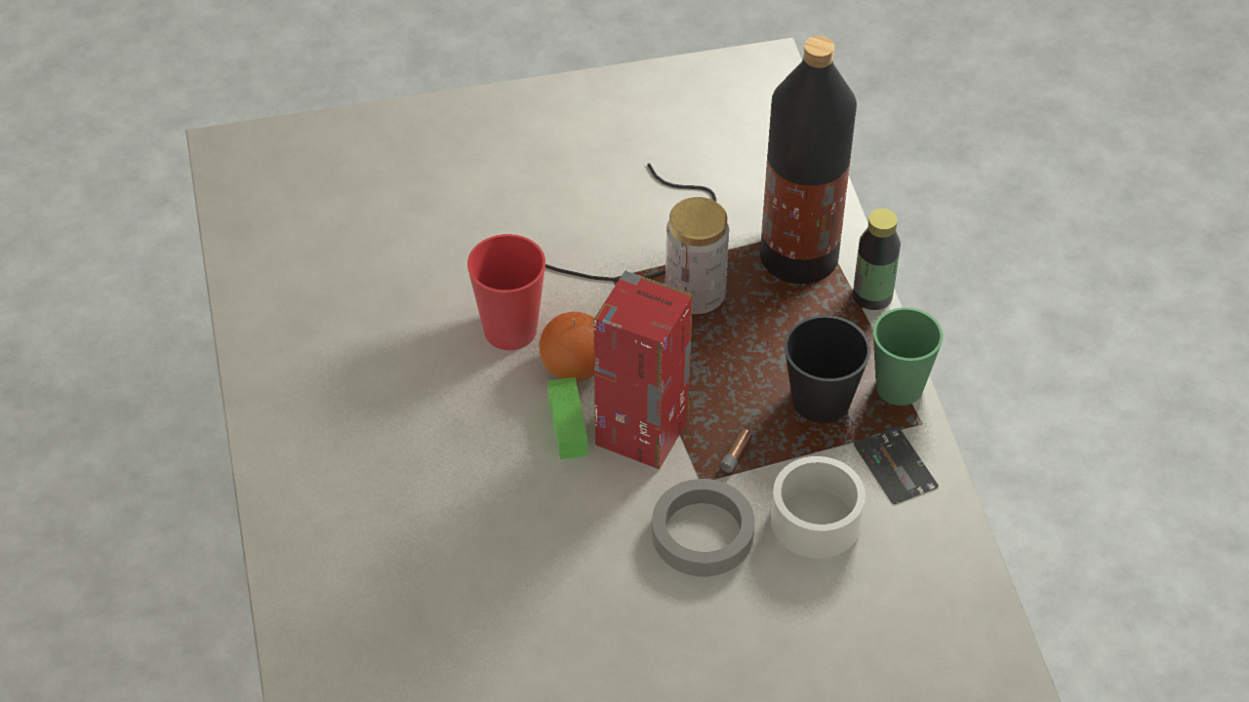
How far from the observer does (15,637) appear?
9.650 feet

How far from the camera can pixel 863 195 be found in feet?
11.388

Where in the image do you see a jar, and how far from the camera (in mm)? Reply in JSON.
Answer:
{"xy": [698, 252], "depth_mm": 2284}

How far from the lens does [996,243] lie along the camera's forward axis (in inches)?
134.09

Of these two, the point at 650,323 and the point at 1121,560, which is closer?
the point at 650,323

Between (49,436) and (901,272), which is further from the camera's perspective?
(901,272)

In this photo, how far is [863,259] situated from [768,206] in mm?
117

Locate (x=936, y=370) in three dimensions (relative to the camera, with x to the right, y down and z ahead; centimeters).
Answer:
(46.4, 2.8, 324.2)

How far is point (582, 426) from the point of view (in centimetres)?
223.4

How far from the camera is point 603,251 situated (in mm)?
2427

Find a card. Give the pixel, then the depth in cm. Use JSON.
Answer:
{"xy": [896, 465], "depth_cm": 223.6}

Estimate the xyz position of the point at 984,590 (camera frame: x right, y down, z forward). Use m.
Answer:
(0.353, 0.235, 2.141)

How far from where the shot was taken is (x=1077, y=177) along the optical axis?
137.69 inches

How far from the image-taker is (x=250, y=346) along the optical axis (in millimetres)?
2338

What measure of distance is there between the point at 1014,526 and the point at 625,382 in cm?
108.5

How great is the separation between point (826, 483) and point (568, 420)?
0.272 meters

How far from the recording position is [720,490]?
7.177ft

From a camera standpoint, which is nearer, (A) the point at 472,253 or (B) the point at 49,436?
(A) the point at 472,253

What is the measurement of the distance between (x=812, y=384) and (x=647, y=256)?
302 mm
